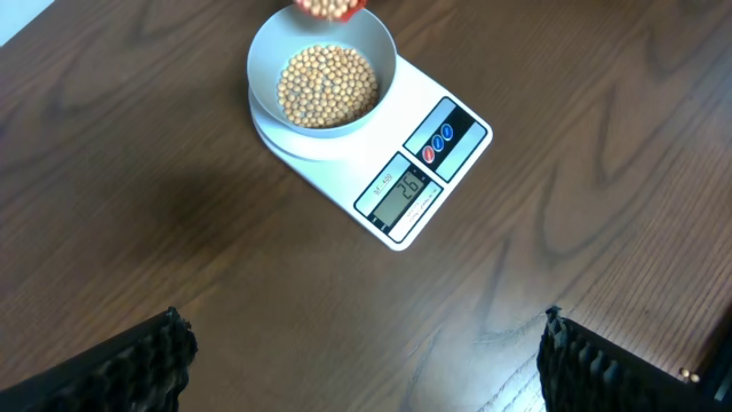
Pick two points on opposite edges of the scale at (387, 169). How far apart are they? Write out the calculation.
True size: about 15.3 cm
Edges: (314, 186), (412, 65)
Size in the image = sqrt((412 - 314)^2 + (186 - 65)^2) = 156 px
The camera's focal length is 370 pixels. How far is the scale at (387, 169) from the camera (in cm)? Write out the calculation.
Depth = focal length * true size / size in the image = 370 * 15.3 / 156 = 36.3 cm
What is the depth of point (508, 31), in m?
0.401
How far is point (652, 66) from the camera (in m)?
0.393
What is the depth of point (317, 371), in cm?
32.3
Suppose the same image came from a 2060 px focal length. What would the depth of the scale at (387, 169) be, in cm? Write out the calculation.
Depth = focal length * true size / size in the image = 2060 * 15.3 / 156 = 202.0 cm
